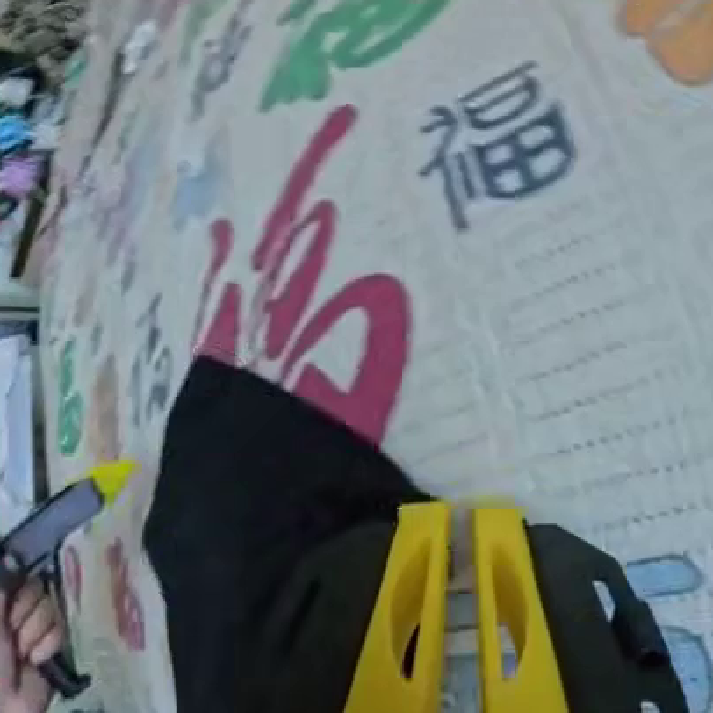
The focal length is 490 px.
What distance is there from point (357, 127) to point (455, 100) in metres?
0.05

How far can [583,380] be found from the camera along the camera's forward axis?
0.395 ft

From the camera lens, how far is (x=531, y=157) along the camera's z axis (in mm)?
145

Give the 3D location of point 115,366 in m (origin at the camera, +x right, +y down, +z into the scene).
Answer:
(-0.216, -0.002, 0.432)

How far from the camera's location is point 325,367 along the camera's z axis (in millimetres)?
195

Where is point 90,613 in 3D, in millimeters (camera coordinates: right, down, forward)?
(-337, 276, 505)

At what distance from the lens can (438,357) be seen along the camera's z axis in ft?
0.51

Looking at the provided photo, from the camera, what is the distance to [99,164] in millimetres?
661

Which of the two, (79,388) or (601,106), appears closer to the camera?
(601,106)

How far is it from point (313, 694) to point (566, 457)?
0.09 metres

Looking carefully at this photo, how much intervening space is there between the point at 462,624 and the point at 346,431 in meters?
0.08

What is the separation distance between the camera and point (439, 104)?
6.98 inches

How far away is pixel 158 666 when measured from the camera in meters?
0.34

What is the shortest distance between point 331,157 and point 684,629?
0.716 ft

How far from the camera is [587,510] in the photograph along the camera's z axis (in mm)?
112

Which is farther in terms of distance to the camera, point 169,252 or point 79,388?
point 79,388

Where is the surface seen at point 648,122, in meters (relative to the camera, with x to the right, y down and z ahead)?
(0.076, -0.072, 0.120)

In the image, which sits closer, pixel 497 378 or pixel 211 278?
pixel 497 378

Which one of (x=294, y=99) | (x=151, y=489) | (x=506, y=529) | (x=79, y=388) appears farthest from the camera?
(x=79, y=388)

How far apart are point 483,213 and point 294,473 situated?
0.384ft

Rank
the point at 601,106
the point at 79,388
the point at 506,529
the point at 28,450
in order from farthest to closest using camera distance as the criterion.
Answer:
the point at 28,450 > the point at 79,388 > the point at 601,106 > the point at 506,529

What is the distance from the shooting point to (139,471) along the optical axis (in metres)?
0.35

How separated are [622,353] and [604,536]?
4.7cm
